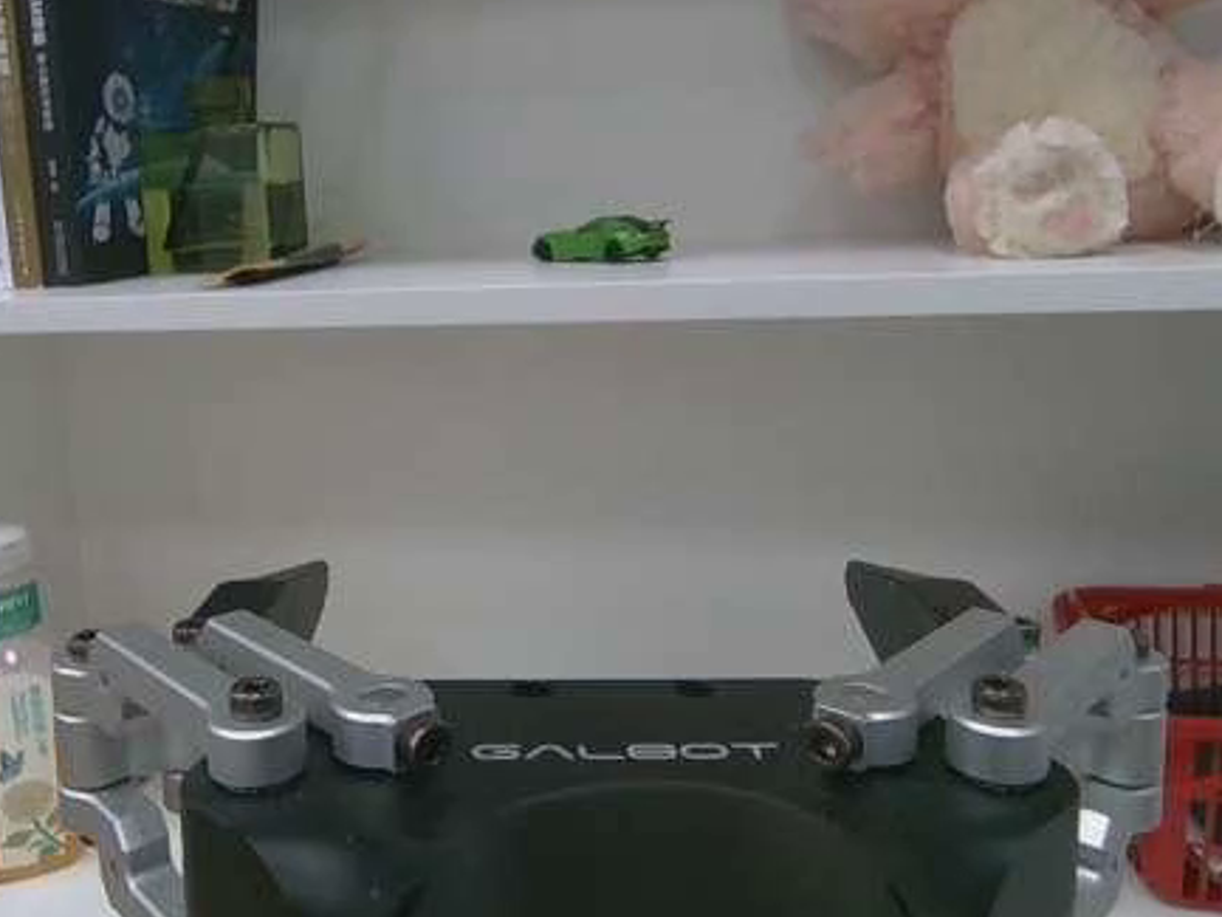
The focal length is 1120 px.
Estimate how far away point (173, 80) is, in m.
0.706
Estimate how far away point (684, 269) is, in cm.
55.8
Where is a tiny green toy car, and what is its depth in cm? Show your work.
Location: (613, 235)
Opposite edges: (537, 238), (670, 238)
Span in pixels = 670 − 537 = 133 px
True span ≈ 7.7 cm
Depth = focal length × true span ÷ span in pixels = 1120 × 7.7 ÷ 133 = 64.8 cm
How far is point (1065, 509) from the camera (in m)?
0.716
